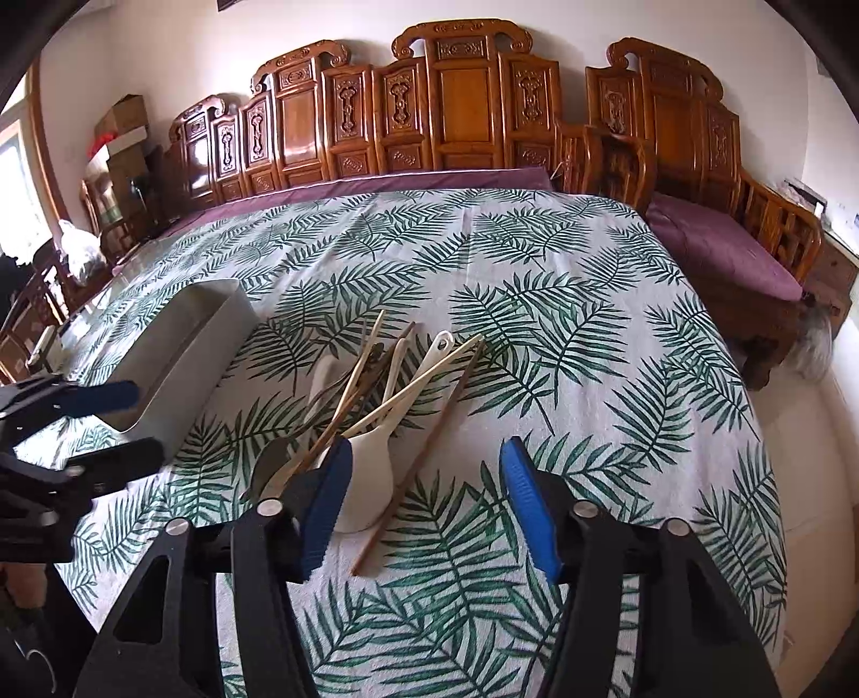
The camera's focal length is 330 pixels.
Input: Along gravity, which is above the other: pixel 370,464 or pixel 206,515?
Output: pixel 370,464
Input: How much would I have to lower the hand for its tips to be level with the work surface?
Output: 8 cm
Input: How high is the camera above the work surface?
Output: 20 cm
